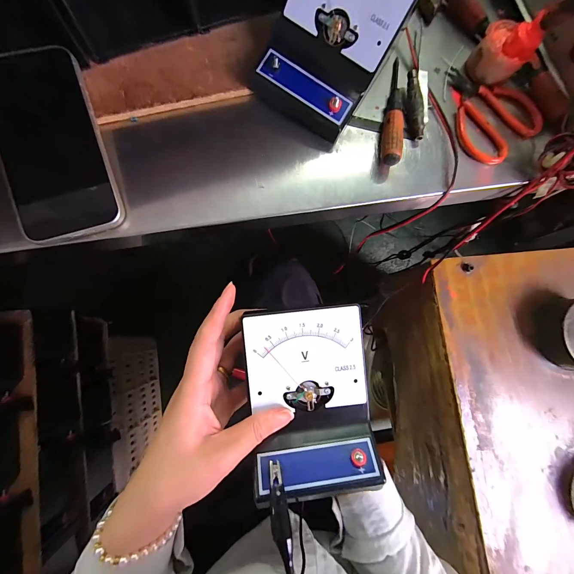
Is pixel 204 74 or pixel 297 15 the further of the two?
pixel 204 74

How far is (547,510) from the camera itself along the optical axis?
14.00 inches

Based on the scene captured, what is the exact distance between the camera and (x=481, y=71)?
0.288m

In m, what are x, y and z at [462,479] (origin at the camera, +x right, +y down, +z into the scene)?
(0.224, 0.246, 0.362)

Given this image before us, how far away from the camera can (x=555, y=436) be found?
373mm

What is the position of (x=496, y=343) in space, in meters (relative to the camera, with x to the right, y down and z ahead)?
(0.281, 0.076, 0.381)

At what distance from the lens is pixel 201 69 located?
0.870ft

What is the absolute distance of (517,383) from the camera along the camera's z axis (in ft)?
1.227

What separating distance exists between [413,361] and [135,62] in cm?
51.0

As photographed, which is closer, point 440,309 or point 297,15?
point 297,15

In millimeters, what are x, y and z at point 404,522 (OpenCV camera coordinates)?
(121, 242, 291)

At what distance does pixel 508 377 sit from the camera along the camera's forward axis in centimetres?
37.5

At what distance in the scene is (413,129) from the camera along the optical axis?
27.8cm

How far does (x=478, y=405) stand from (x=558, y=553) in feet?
0.641

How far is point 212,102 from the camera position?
0.264 m

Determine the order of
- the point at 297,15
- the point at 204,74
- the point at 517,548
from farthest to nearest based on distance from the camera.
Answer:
1. the point at 517,548
2. the point at 204,74
3. the point at 297,15

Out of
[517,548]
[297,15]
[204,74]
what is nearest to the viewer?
[297,15]

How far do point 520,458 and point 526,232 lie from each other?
102.5 centimetres

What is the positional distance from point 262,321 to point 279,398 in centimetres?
6.2

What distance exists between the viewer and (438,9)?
0.310m

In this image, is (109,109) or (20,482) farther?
(20,482)

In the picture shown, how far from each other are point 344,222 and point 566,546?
87.6cm

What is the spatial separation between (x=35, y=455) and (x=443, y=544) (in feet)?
1.891
